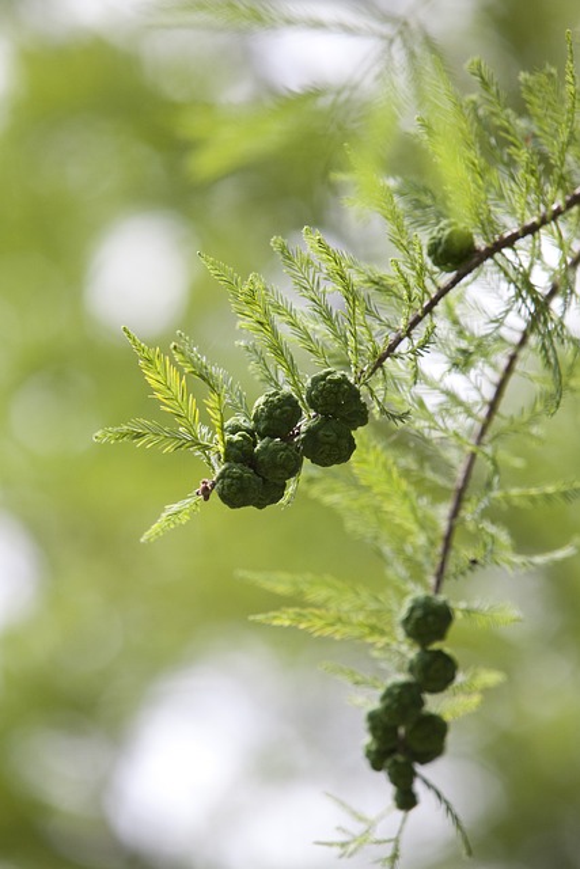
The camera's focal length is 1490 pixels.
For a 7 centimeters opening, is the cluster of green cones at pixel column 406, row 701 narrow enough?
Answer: Yes.
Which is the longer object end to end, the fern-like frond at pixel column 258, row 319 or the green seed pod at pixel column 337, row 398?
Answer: The fern-like frond.
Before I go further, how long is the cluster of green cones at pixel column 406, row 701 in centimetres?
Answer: 9.2 centimeters.
